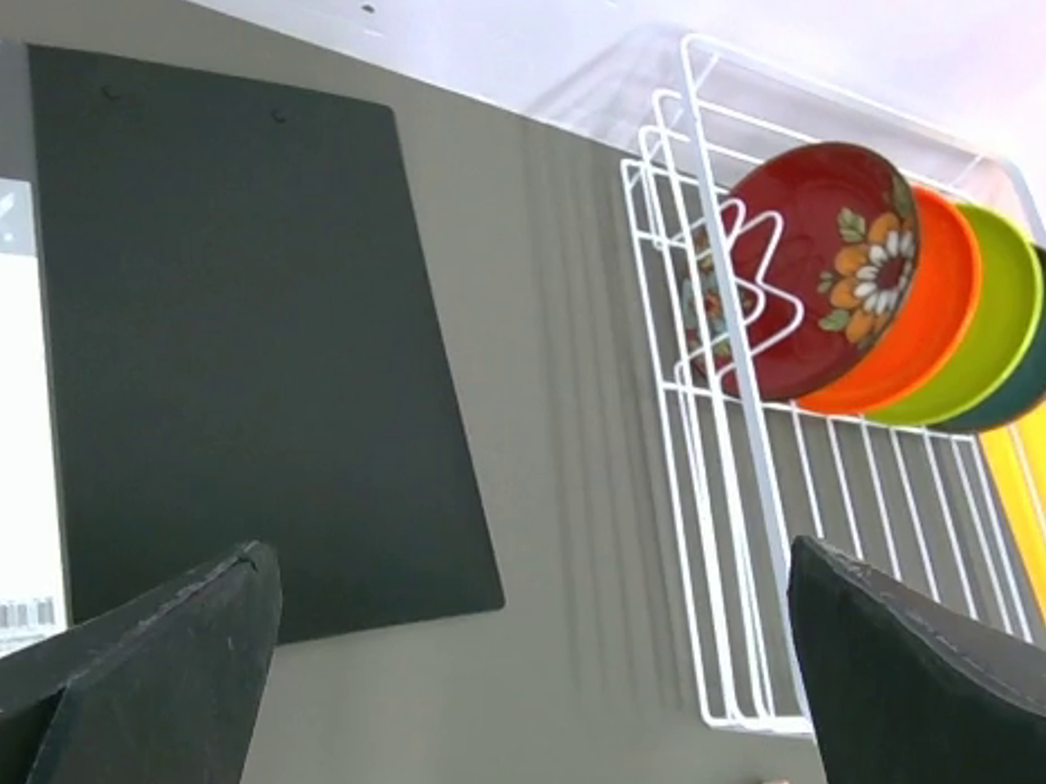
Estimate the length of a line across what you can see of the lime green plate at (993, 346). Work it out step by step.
Real size: about 12.6 cm
Opposite edges: (931, 421), (1015, 226)
Apparent size = sqrt((1015 - 931)^2 + (421 - 226)^2) = 212 px
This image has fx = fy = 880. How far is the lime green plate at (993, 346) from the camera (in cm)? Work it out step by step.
Distance from the camera = focal length * real size / apparent size = 880 * 12.6 / 212 = 52.3 cm
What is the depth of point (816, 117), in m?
0.601
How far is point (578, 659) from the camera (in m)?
0.446
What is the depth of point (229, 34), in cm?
50.8
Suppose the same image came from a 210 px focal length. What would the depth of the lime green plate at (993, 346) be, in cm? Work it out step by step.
Distance from the camera = focal length * real size / apparent size = 210 * 12.6 / 212 = 12.5 cm
